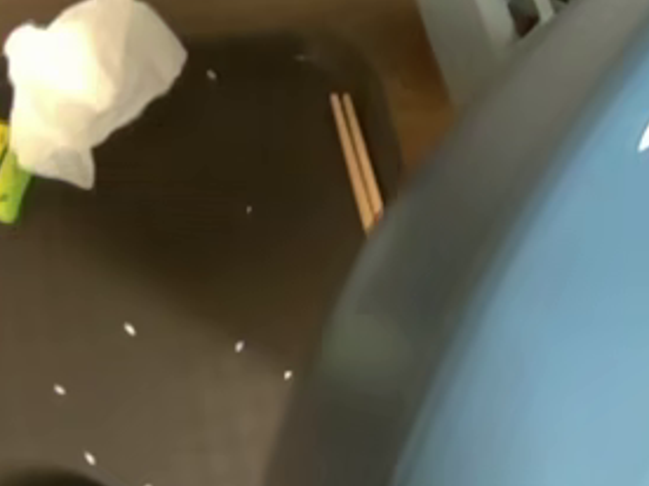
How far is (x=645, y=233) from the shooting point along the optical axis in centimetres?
12.2

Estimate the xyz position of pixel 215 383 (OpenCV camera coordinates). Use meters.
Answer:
(-0.060, 0.077, 0.410)

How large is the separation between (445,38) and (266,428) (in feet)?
0.905

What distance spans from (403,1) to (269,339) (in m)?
0.255

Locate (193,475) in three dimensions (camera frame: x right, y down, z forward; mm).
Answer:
(-69, 123, 392)

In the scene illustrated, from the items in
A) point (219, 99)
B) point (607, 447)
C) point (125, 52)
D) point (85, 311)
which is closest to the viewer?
point (607, 447)

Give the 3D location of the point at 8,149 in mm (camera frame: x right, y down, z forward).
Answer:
(-177, -53, 415)

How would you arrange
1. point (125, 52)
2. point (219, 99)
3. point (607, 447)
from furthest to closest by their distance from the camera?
1. point (219, 99)
2. point (125, 52)
3. point (607, 447)

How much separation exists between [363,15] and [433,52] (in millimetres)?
53

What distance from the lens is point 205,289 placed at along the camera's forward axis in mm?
425

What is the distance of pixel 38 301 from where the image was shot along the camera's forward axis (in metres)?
0.397

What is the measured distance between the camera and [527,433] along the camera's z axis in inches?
4.75

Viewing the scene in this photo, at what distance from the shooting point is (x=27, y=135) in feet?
1.357

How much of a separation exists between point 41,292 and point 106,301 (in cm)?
3.5

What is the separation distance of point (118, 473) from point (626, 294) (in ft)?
1.050

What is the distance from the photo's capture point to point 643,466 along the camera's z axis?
0.132m

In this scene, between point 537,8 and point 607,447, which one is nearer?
point 607,447

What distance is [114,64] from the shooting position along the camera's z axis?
43.1 cm

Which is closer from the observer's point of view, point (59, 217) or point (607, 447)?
point (607, 447)

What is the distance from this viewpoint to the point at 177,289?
0.421 m

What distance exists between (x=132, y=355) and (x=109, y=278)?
0.045 m

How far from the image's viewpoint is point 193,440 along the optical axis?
0.397 metres

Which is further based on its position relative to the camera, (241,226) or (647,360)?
(241,226)
